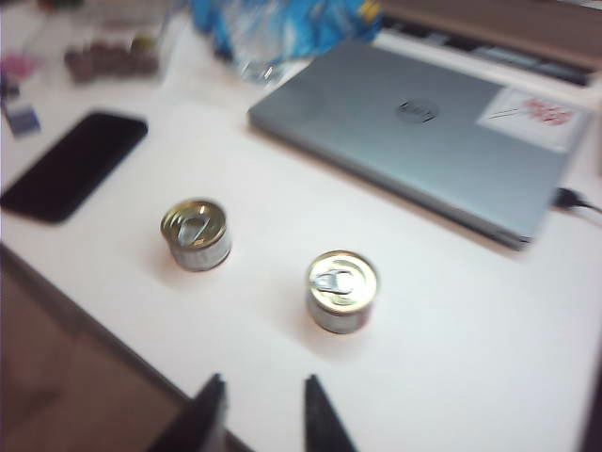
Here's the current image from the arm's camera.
Q: If this picture were rotated 90 degrees counterclockwise, which of the round Dell logo located at (x=415, y=110) or the black phone located at (x=59, y=183) would be further left?
A: the round Dell logo
Q: If y increases upward from the bottom of the image, is the y of the round Dell logo located at (x=415, y=110) minus the y of the black phone located at (x=59, y=183) positive or negative?
A: positive
Q: For someone facing the lens head-on, which arm, left or right, could reach the round Dell logo located at (x=415, y=110) without crossing their body?
A: left
Q: After the wrist spins the camera half a turn around its viewing axis, where would the round Dell logo located at (x=415, y=110) be relative to the black phone located at (x=59, y=183): right or left?
A: left
